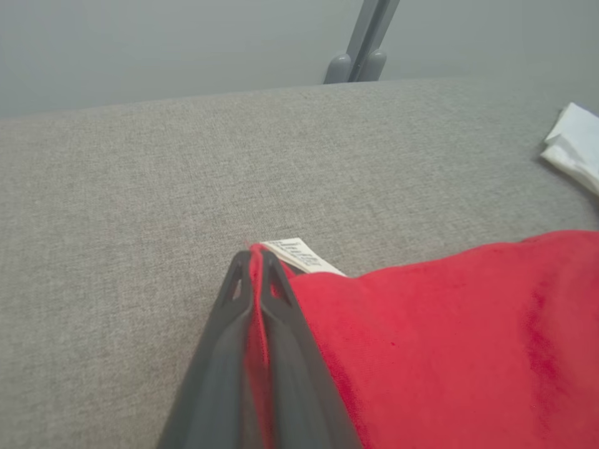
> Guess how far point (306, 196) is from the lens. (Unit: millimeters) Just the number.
162
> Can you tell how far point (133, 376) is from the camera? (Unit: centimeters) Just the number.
9.3
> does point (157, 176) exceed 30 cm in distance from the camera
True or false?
false
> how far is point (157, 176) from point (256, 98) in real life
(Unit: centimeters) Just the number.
10.1
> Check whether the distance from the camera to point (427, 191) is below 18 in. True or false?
true
